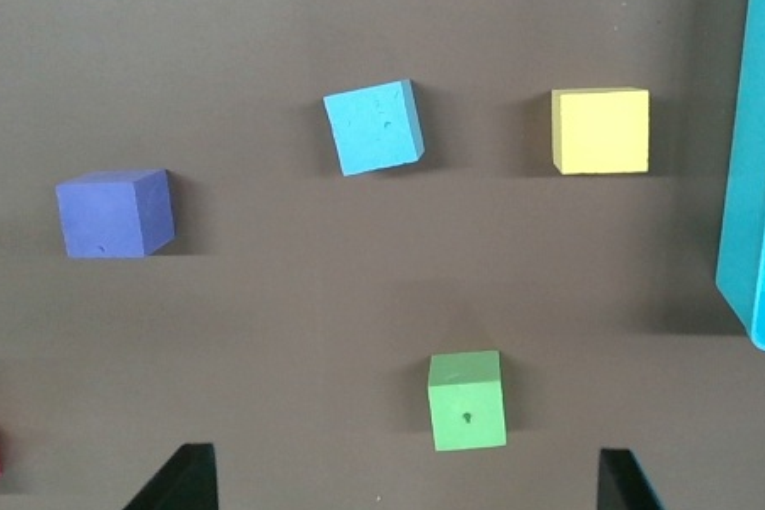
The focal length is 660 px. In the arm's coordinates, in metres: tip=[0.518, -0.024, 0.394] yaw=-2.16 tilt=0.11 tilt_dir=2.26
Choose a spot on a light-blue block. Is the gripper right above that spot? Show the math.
Light-blue block: pixel (374, 119)
Where the gripper would land: (453, 192)
Gap right in the picture ~ -0.055 m
Gap up in the picture ~ 0.064 m
Picture right, in the arm's axes = (cos(yaw), sin(yaw)) = (cos(-2.16), sin(-2.16)) = (-0.556, -0.831)
Picture up, in the arm's axes = (-sin(yaw), cos(yaw)) = (0.831, -0.556)
Move = gap right * picture right + gap up * picture up = -0.055 * (-0.556, -0.831) + 0.064 * (0.831, -0.556) = (0.084, 0.010) m
Target = tip + move = (0.518, -0.024) + (0.084, 0.010) = (0.602, -0.014) m
Length of the move = sqrt(0.084**2 + 0.010**2) = 0.085 m
Lined up (within 0.02 m)? 0.085 >= 0.02, so no
